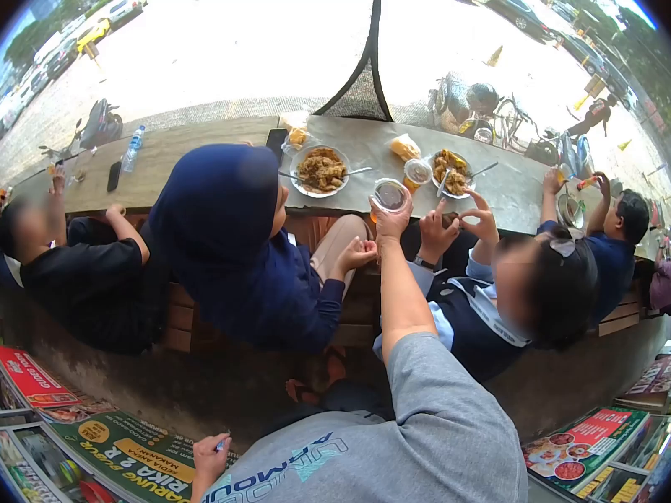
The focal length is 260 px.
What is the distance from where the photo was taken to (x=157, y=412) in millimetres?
1246

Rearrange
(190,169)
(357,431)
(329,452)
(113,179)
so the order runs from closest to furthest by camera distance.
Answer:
(329,452), (357,431), (190,169), (113,179)

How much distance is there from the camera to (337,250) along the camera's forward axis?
799 millimetres

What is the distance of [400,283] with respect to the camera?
0.499 meters

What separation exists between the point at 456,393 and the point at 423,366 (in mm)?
69

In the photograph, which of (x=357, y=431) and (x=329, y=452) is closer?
(x=329, y=452)

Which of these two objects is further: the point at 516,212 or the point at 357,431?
the point at 516,212

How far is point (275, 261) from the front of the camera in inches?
20.12

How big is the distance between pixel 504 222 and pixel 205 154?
40.37 inches

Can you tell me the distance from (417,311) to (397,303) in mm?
43

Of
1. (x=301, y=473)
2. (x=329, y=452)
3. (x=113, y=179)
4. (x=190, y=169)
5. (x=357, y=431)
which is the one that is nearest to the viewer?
(x=301, y=473)

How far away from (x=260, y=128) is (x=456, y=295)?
2.937ft

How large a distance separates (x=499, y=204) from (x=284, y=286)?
0.905m

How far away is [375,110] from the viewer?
902 millimetres

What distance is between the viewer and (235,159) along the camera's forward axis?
1.029 ft

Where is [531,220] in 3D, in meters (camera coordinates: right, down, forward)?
(0.840, -0.140, 0.871)

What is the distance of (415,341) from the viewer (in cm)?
35.9

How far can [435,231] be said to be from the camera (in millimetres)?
611

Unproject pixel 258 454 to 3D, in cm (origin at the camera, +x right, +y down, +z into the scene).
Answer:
(-12.1, 31.9, 30.0)

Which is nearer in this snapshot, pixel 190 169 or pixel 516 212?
pixel 190 169

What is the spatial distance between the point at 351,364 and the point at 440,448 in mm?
1245

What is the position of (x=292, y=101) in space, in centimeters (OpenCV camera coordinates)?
(-16.6, -59.3, 88.5)

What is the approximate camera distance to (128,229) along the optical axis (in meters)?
0.705
